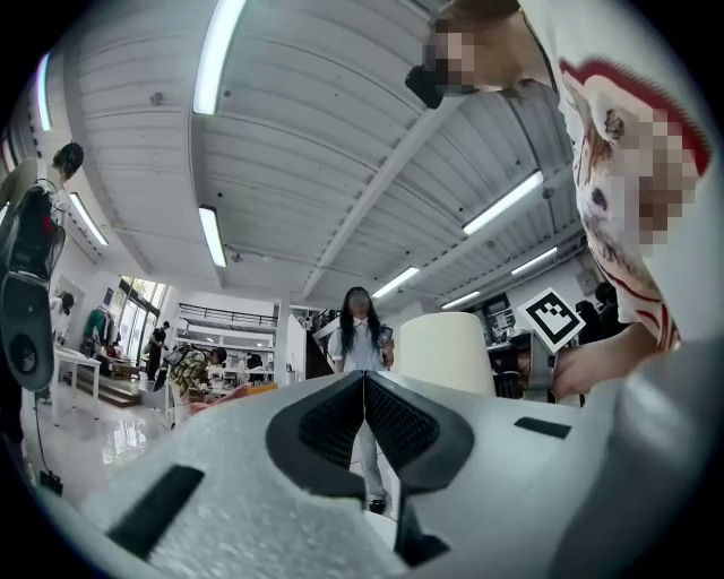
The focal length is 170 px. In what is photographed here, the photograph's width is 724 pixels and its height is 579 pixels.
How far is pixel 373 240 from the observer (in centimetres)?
277.6

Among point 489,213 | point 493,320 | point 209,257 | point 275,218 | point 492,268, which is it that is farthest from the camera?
point 493,320

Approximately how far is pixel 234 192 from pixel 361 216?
5.365ft

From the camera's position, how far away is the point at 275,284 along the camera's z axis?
3.825 meters

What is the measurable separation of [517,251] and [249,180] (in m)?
5.377

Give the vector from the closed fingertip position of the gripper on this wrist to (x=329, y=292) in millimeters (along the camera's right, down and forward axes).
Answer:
(-856, 57, 4339)

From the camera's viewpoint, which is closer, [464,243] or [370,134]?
[370,134]

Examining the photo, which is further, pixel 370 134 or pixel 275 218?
pixel 275 218

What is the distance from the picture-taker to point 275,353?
3286mm

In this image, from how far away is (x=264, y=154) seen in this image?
134.9cm

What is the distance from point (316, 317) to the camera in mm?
7938

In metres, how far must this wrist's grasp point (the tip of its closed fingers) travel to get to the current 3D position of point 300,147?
2.038

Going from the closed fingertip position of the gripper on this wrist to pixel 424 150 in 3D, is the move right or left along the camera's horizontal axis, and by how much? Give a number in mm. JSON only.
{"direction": "right", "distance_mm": 671}

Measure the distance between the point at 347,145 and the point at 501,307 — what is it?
6.617 metres

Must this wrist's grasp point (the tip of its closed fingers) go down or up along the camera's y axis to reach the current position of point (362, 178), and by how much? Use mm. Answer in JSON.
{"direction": "up", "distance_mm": 1335}

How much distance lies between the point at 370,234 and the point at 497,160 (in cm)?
207.1

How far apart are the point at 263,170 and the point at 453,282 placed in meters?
4.827

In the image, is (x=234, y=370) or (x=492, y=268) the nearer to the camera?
(x=234, y=370)

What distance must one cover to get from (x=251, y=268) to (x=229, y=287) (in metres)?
1.133

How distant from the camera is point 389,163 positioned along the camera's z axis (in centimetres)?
152.1

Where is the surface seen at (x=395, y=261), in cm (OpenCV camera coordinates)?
(68.0, -53.6, 339.6)

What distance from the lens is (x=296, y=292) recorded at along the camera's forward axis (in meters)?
4.275

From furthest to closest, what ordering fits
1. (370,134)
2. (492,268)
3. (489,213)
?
(492,268) > (489,213) > (370,134)

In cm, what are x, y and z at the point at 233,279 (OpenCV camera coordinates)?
(-296.3, -19.1, 340.2)

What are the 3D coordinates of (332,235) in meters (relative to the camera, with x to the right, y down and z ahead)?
(-0.473, -0.833, 2.617)

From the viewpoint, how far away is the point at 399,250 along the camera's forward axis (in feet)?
10.096

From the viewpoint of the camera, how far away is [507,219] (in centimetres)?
226.7
